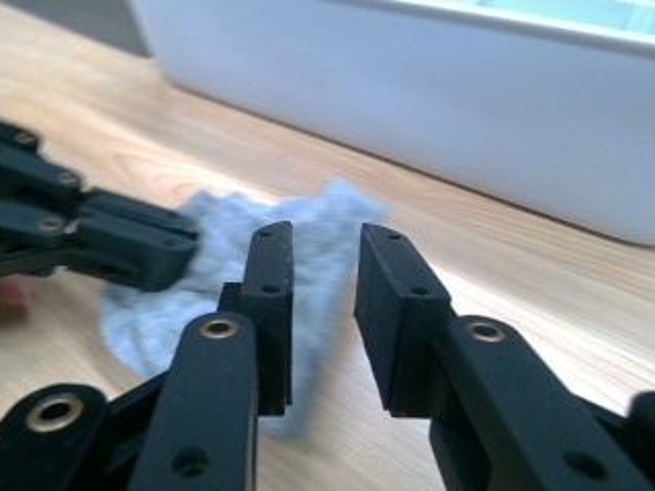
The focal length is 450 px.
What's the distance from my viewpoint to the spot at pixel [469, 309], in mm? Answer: About 164mm
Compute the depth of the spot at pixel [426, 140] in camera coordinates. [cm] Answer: About 19.0cm
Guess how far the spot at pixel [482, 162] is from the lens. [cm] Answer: About 18.3cm
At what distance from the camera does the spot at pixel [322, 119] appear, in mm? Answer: About 215mm
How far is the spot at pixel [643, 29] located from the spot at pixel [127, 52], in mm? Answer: About 288mm
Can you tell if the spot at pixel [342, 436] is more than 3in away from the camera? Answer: Yes
